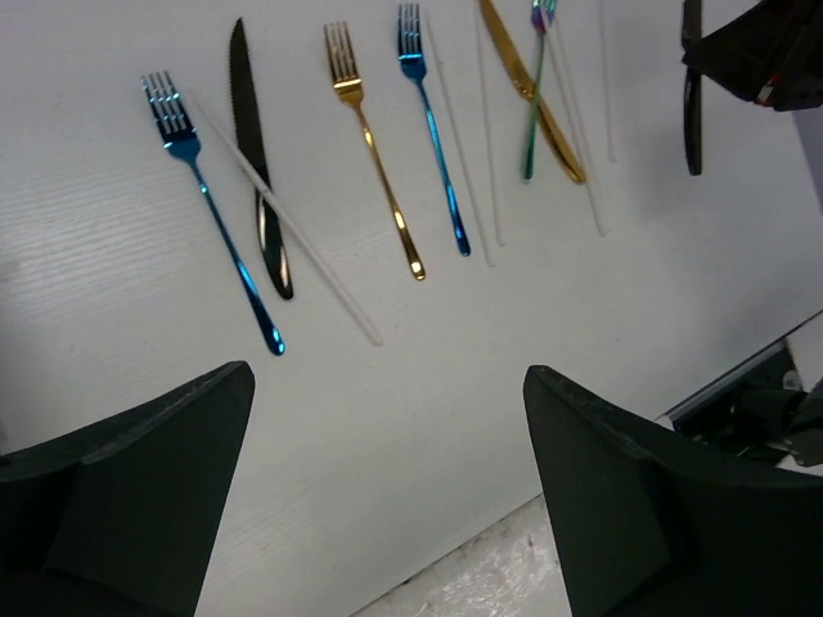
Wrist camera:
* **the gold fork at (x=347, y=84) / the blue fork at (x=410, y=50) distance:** 67mm
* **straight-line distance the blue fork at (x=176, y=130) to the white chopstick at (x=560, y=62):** 358mm
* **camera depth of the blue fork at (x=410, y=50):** 424mm
